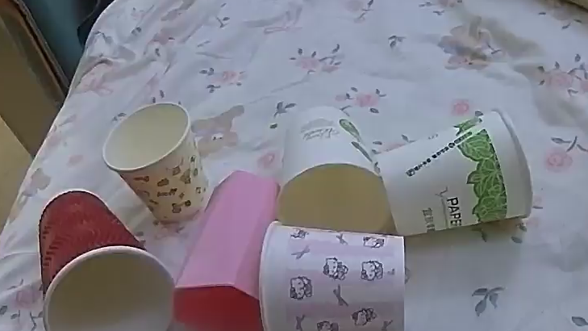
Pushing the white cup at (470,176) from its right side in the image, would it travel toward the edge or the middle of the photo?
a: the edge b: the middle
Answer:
b: the middle
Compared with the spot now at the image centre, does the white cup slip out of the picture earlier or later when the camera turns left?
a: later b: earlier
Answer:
b: earlier
